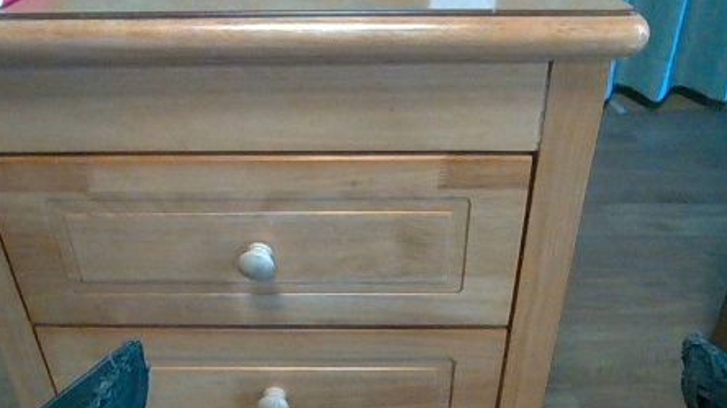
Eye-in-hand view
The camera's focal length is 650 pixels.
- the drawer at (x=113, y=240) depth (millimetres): 467
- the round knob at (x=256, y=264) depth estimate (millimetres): 451
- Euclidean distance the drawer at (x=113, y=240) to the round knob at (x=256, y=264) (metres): 0.107
